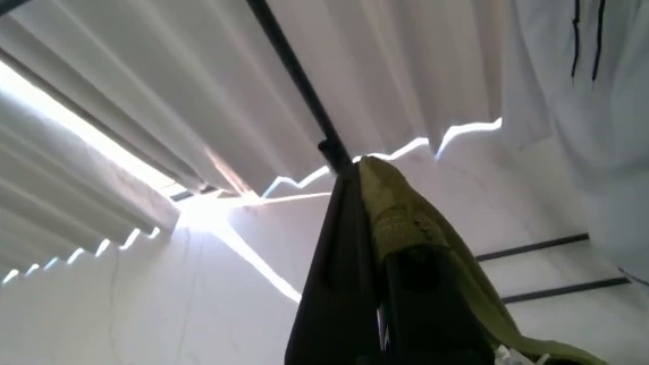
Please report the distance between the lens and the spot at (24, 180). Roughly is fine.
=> approx. 1.6 metres
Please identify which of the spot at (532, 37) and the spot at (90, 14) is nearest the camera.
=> the spot at (532, 37)
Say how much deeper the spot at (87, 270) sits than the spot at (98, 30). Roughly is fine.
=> approx. 0.8 metres
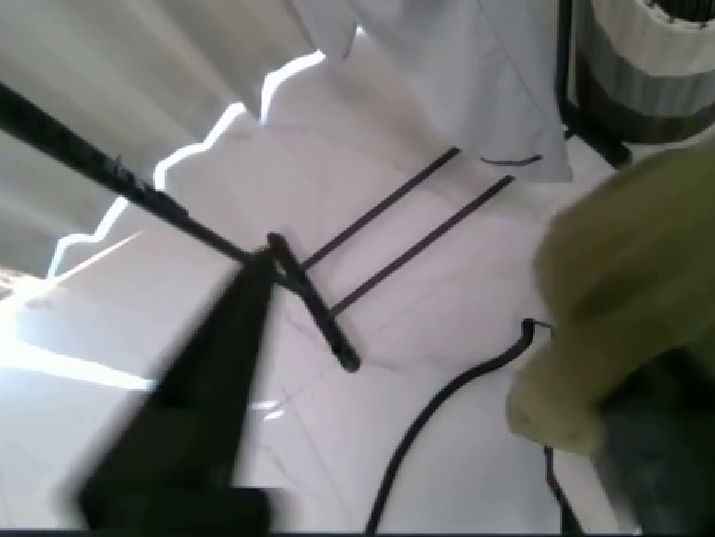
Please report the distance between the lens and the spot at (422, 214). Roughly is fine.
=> approx. 1.1 metres
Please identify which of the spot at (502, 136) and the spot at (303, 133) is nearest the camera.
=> the spot at (502, 136)
